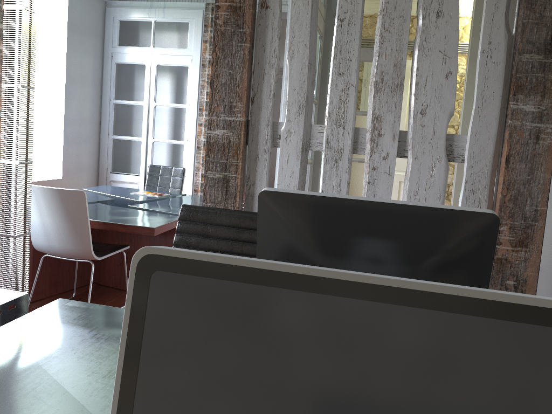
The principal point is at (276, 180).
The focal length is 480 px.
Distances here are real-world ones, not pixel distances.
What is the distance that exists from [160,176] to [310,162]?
7.47ft

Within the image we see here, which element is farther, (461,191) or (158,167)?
(158,167)

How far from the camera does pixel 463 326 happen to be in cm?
39

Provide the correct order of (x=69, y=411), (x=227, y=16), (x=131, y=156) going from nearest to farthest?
(x=69, y=411) → (x=227, y=16) → (x=131, y=156)

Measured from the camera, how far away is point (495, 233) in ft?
3.04

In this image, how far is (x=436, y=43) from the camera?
1998 millimetres

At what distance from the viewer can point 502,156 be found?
6.48 ft

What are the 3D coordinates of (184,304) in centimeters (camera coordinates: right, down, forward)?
(-8, 11, 44)

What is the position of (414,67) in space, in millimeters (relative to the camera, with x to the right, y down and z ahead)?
(588, -482, 2030)

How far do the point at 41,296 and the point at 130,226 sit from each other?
961 millimetres

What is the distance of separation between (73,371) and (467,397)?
1031 mm

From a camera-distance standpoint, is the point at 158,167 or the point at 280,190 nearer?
the point at 280,190

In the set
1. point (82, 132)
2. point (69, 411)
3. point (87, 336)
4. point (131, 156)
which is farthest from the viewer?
point (131, 156)

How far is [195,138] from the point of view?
5.62m

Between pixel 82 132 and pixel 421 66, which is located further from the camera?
pixel 82 132

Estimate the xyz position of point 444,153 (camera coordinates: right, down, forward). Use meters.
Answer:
(0.72, -0.11, 2.02)

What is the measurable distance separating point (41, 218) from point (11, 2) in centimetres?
127

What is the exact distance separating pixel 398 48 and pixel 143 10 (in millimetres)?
4405

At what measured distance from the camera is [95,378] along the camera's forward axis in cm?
112

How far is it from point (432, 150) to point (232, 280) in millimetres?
1765

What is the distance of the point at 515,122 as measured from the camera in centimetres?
192

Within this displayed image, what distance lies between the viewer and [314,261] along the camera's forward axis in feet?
3.29

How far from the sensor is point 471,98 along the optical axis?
4.15m
